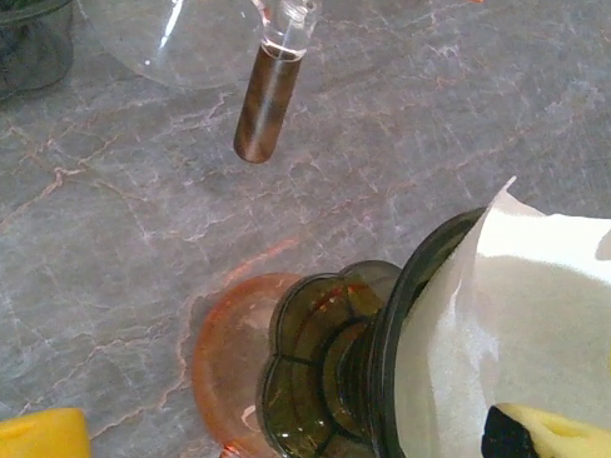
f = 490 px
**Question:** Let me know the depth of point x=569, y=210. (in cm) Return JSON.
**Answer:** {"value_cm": 44.6}

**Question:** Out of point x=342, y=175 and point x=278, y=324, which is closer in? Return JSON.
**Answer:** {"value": "point x=278, y=324"}

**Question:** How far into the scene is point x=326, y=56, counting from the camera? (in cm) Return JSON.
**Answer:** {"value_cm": 34.7}

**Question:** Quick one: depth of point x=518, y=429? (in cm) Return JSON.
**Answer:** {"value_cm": 8.0}

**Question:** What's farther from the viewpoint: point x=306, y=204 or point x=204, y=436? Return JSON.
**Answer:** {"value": "point x=306, y=204"}

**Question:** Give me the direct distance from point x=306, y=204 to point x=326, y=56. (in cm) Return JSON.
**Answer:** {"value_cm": 11.1}

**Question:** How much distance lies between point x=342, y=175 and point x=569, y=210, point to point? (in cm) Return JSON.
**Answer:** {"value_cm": 23.9}

